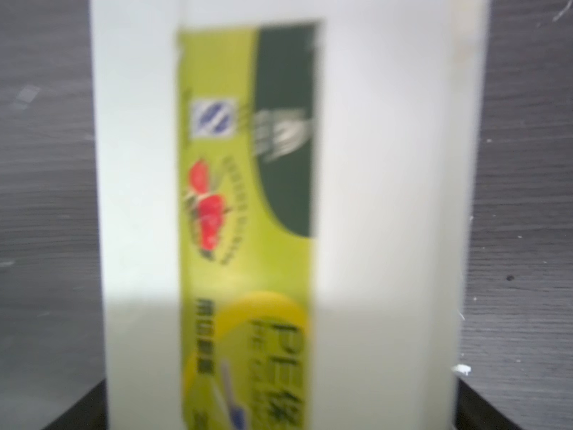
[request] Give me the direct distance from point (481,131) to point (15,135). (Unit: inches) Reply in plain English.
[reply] Point (481,131) and point (15,135) are 12.4 inches apart.
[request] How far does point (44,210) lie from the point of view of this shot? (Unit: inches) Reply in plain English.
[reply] From the lens, point (44,210) is about 7.3 inches away.
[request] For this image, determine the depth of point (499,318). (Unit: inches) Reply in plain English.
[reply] Along the camera's viewing axis, point (499,318) is 5.0 inches out.
